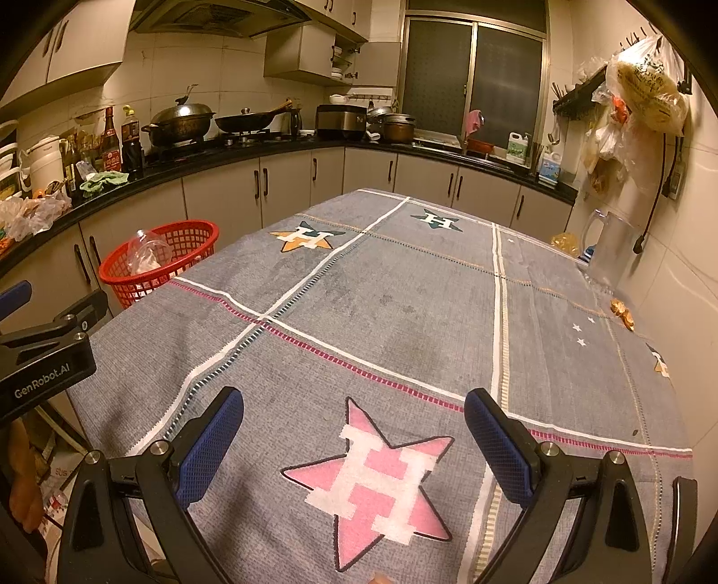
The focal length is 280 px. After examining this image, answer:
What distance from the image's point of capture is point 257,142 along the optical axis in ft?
3.66

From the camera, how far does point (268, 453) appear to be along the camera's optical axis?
0.14m

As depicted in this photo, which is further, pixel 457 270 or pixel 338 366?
pixel 457 270

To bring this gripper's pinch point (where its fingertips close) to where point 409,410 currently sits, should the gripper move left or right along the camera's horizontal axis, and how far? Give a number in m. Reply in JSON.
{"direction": "right", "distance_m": 0.037}

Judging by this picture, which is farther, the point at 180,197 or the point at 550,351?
the point at 180,197

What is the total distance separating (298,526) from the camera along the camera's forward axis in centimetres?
10.9

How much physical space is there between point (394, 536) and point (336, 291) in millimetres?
226

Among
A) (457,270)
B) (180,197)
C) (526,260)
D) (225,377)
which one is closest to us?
(225,377)

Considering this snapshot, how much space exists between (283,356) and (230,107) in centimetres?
173.3

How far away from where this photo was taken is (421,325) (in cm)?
25.2

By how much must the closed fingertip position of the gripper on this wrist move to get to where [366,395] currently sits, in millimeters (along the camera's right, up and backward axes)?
(8, -23, -56)

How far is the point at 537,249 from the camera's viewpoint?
476 millimetres

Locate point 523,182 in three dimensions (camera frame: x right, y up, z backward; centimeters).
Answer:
(93.5, 70.6, -119.4)

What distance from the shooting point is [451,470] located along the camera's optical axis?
141 mm

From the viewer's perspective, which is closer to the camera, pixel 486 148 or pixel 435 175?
pixel 435 175

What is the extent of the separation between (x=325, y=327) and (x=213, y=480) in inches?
6.07

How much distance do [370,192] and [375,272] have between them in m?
0.39

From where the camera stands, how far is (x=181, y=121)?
746 millimetres

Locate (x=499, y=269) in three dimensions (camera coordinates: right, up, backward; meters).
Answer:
(0.217, 0.061, -0.369)

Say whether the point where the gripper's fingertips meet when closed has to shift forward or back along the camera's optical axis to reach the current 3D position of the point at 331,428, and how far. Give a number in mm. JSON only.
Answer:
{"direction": "forward", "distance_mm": 33}

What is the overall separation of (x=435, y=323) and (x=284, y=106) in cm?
128.7

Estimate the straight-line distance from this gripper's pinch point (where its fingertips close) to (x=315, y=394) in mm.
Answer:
62

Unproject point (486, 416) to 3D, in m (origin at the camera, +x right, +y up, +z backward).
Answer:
(0.048, -0.038, -0.086)

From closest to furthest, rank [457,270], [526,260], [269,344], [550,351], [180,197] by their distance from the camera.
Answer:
[269,344], [550,351], [457,270], [526,260], [180,197]

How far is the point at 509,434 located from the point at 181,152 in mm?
1343

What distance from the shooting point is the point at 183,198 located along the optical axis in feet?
2.51

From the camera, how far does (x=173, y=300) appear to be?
0.24 meters
